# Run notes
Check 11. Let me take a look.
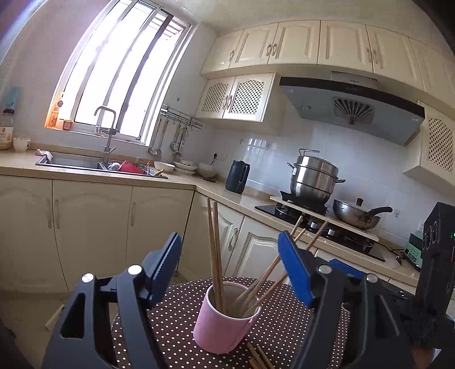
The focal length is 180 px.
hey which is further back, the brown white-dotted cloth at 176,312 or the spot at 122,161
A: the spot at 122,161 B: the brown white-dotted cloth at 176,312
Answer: A
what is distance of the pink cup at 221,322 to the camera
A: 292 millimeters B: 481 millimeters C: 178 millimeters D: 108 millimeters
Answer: C
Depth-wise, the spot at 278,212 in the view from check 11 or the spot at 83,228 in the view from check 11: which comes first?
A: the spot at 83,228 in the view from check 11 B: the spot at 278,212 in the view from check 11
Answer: A
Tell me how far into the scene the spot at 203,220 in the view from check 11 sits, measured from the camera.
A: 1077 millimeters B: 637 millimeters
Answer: A
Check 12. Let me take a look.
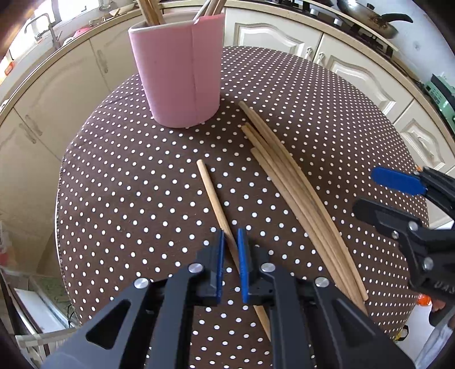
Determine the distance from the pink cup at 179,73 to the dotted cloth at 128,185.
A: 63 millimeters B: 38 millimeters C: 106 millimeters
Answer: C
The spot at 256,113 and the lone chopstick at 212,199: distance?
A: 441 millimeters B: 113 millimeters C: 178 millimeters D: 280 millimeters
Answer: B
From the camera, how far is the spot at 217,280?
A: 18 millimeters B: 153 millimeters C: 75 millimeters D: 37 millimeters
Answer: C
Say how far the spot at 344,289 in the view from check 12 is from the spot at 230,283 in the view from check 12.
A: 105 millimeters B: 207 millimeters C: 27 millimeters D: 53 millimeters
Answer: A
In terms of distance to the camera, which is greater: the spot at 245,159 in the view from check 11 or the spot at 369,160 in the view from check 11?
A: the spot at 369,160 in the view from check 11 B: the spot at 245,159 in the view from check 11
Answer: B
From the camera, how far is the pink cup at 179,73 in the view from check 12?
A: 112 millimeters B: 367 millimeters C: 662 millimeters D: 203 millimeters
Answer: A
